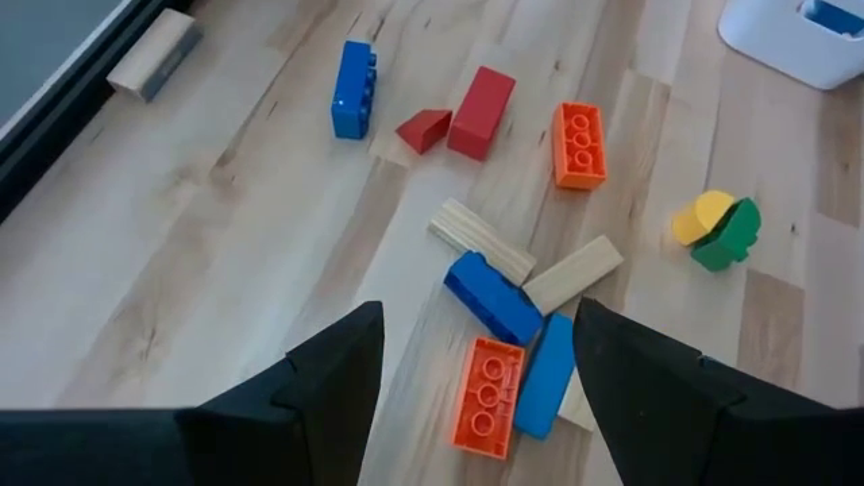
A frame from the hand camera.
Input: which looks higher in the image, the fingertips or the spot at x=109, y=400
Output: In the image, the fingertips appear higher than the spot at x=109, y=400.
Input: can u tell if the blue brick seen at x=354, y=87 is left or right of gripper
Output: It's left for the blue brick seen at x=354, y=87.
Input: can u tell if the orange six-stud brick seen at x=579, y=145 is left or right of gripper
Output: It's right for the orange six-stud brick seen at x=579, y=145.
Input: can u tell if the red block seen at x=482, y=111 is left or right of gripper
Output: It's right for the red block seen at x=482, y=111.
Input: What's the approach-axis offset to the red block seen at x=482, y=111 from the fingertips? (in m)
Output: Around 0.237 m forward.
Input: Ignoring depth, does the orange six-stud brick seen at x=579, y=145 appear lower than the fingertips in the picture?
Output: No.
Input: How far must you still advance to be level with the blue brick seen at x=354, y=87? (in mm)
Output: 232 mm or so.
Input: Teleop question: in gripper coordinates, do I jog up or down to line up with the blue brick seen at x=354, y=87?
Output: For pointing at the blue brick seen at x=354, y=87, the required vertical shift in the end effector's frame is up.
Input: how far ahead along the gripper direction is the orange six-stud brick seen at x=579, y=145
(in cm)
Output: It's 24.8 cm.
